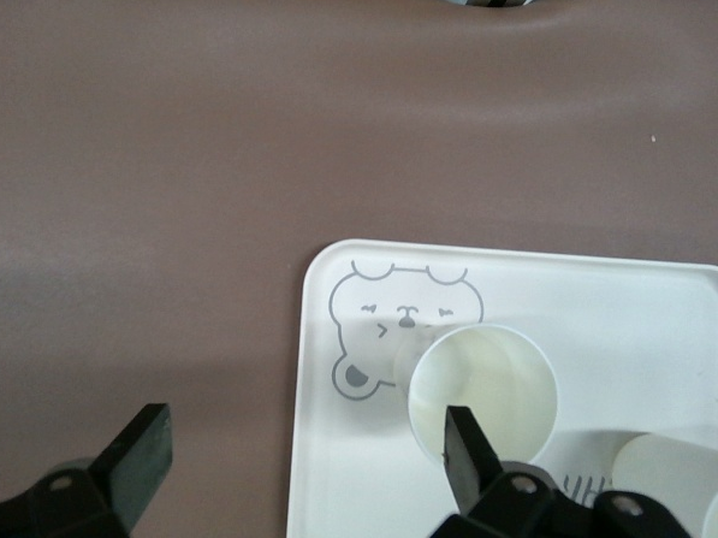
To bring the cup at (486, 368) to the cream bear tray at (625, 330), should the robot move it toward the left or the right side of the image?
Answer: right
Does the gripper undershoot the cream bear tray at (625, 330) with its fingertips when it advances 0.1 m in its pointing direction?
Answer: yes
